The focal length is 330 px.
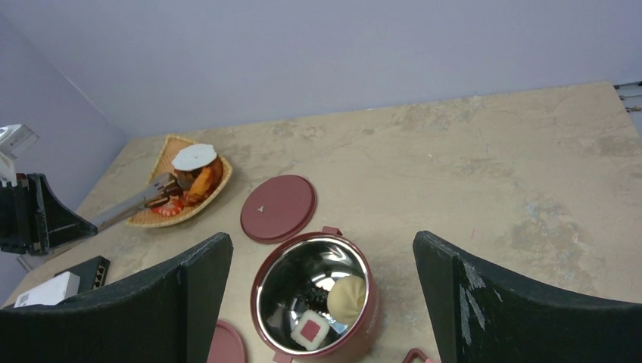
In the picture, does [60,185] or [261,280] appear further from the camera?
[60,185]

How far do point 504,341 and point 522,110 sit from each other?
600 millimetres

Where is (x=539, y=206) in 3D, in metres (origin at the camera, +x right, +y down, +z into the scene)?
(0.289, 0.029, 0.443)

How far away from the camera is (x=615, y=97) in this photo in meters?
0.518

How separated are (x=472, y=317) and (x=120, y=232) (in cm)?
77.1

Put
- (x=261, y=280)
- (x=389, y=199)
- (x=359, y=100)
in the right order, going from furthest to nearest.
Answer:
(x=359, y=100)
(x=389, y=199)
(x=261, y=280)

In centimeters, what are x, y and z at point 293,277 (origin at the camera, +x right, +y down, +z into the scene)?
(-4.2, 11.7, 41.6)

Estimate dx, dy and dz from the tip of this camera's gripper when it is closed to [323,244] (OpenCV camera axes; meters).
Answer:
(-0.002, 0.038, 0.259)

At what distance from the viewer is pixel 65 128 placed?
2.588 feet

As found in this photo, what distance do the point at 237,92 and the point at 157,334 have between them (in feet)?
2.254

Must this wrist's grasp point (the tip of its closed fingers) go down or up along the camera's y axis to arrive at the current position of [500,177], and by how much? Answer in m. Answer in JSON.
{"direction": "up", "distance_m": 0.047}

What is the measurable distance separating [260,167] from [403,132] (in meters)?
0.306

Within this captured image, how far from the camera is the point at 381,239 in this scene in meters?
0.496

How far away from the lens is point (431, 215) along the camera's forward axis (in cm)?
49.3

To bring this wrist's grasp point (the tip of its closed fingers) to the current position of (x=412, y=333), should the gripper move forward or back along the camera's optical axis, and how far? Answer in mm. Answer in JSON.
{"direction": "forward", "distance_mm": 249}

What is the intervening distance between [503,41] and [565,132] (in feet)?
0.571

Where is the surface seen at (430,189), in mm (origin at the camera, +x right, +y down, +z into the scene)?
(166, 7, 527)

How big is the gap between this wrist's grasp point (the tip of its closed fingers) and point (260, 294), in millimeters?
267

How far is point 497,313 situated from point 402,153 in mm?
539

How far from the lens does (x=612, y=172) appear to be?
17.25 inches

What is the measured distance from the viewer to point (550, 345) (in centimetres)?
6.0

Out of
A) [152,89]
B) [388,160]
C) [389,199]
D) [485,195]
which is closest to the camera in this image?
[485,195]

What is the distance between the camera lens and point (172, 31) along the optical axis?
62.6cm

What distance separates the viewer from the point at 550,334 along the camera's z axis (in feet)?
0.195

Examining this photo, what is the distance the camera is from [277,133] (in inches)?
29.42

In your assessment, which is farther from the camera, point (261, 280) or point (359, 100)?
point (359, 100)
